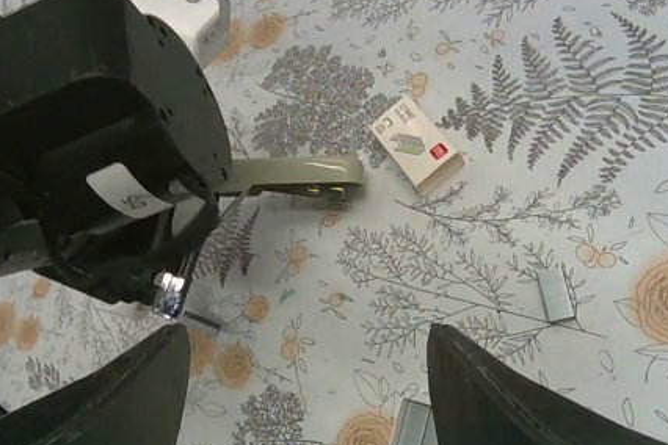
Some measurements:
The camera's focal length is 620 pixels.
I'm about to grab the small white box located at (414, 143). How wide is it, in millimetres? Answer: 29 mm.
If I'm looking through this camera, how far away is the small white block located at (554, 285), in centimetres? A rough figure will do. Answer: 31 cm.
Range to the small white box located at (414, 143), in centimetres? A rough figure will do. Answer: 35 cm.
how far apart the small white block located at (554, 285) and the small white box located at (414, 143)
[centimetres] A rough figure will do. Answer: 11 cm.
